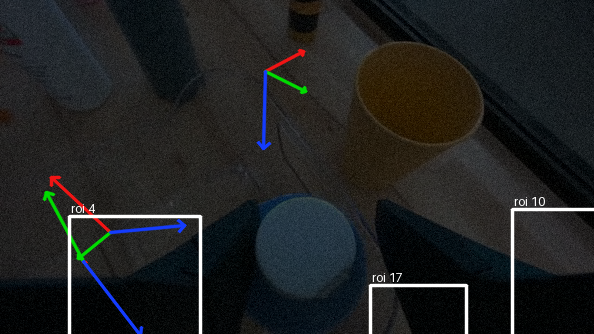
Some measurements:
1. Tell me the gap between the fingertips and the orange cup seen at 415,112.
approx. 16 cm
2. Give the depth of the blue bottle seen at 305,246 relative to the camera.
approx. 9 cm
